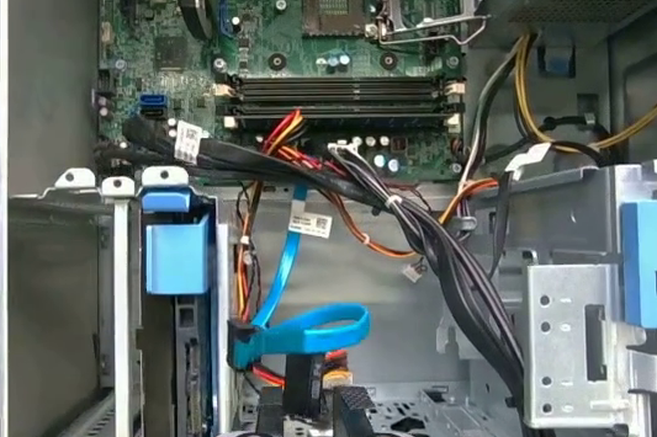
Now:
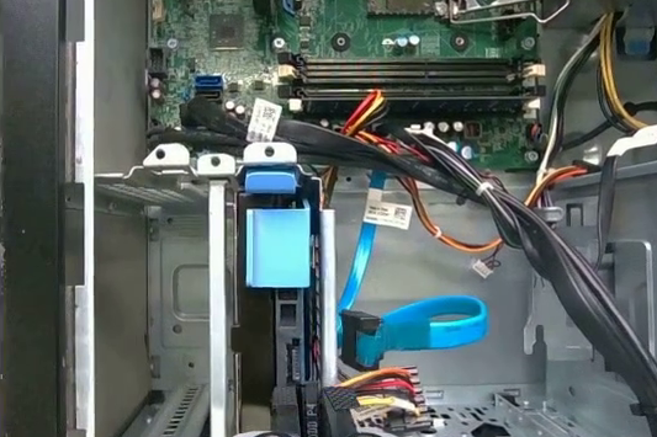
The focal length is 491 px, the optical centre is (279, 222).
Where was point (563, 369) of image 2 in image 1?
[481, 367]
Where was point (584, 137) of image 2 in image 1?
[508, 149]
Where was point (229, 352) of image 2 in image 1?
[134, 350]
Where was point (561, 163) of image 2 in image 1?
[484, 174]
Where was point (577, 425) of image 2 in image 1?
[490, 418]
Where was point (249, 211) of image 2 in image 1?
[149, 227]
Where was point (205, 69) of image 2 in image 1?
[151, 88]
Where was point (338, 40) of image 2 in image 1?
[274, 60]
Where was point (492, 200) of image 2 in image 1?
[398, 211]
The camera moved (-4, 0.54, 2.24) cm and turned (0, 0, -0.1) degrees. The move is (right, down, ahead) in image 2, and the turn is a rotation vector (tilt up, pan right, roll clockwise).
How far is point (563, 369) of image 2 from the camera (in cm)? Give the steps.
In image 1: (481, 367)
Lens distortion: small
With the camera's turn undone = (481, 367) rotated by (0, 0, 0.1) degrees = (481, 367)
Parallax in x = 481 - 563 = -82 px
Pixels from centre = 481 - 279 = 202 px
Depth = (focal length * move right - pixels from centre * move ahead) / parallax = (491 * (-4) - 202 * 2.24) / (-82) = (-1964 - 452.48) / (-82) = -2416.48 / (-82) = 29.5 cm
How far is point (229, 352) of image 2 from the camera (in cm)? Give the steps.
In image 1: (134, 350)
Lens distortion: small
With the camera's turn undone = (134, 350) rotated by (0, 0, 0.1) degrees = (134, 350)
Parallax in x = 134 - 229 = -95 px
Pixels from centre = 134 - 279 = -145 px
Depth = (focal length * move right - pixels from centre * move ahead) / parallax = (491 * (-4) - (-145) * 2.24) / (-95) = (-1964 - (-324.8)) / (-95) = -1639.2 / (-95) = 17.3 cm
